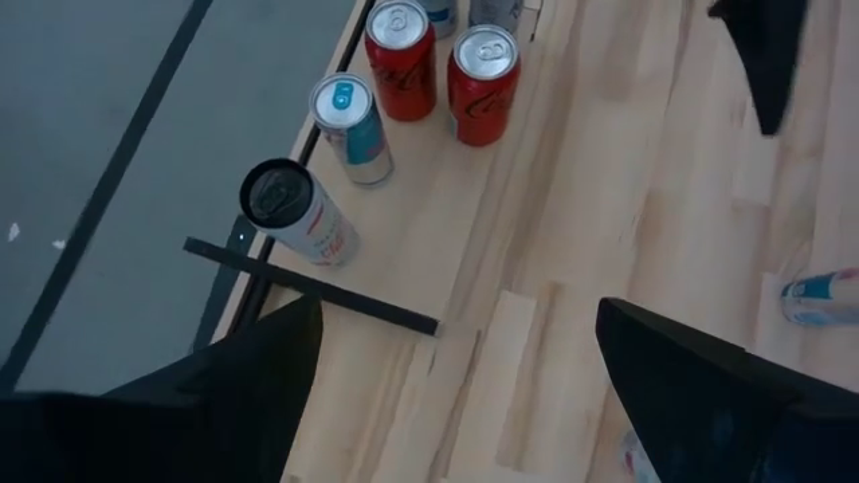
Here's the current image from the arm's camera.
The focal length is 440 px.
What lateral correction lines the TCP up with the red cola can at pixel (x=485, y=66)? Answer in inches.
right: 1.3
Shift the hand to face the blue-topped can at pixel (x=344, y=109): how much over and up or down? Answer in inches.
left: 3.3 / up: 1.6
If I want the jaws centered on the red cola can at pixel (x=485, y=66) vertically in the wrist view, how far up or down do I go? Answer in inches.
up: 2.9
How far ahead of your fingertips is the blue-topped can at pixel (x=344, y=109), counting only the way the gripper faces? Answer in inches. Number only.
10.7
